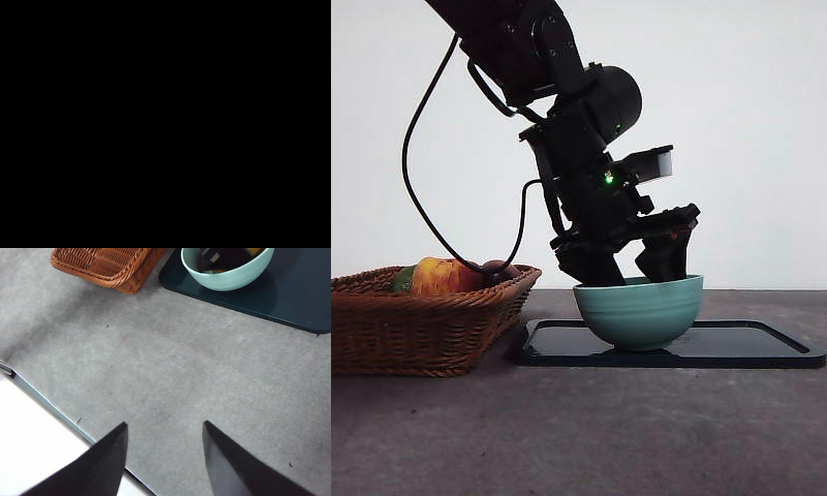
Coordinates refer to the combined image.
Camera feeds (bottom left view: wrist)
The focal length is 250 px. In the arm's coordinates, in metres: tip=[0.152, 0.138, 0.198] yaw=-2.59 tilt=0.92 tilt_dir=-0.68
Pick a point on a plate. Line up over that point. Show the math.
Plate: pixel (293, 298)
Spot straight below the gripper: (229, 468)
Offset right in the picture ~ 0.101 m
Offset up in the picture ~ 0.195 m
Picture right, in the arm's axes = (cos(yaw), sin(yaw)) = (cos(-2.59), sin(-2.59)) = (-0.852, -0.524)
Picture up, in the arm's axes = (-sin(yaw), cos(yaw)) = (0.524, -0.852)
Move = offset right * picture right + offset up * picture up = 0.101 * (-0.852, -0.524) + 0.195 * (0.524, -0.852) = (0.016, -0.219) m
Target = tip + move = (0.152, 0.138) + (0.016, -0.219) = (0.168, -0.081) m
Length of the move = sqrt(0.016**2 + (-0.219)**2) = 0.220 m
Lined up before moving (within 0.02 m)? 0.220 >= 0.02, so no
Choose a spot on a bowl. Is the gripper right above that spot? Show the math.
Bowl: pixel (232, 276)
Spot straight below the gripper: (229, 468)
Offset right in the picture ~ 0.037 m
Offset up in the picture ~ 0.196 m
Picture right, in the arm's axes = (cos(yaw), sin(yaw)) = (cos(-2.59), sin(-2.59)) = (-0.852, -0.524)
Picture up, in the arm's axes = (-sin(yaw), cos(yaw)) = (0.524, -0.852)
Move = offset right * picture right + offset up * picture up = 0.037 * (-0.852, -0.524) + 0.196 * (0.524, -0.852) = (0.071, -0.186) m
Target = tip + move = (0.152, 0.138) + (0.071, -0.186) = (0.223, -0.048) m
Length of the move = sqrt(0.071**2 + (-0.186)**2) = 0.199 m
Lined up (within 0.02 m)? 0.199 >= 0.02, so no
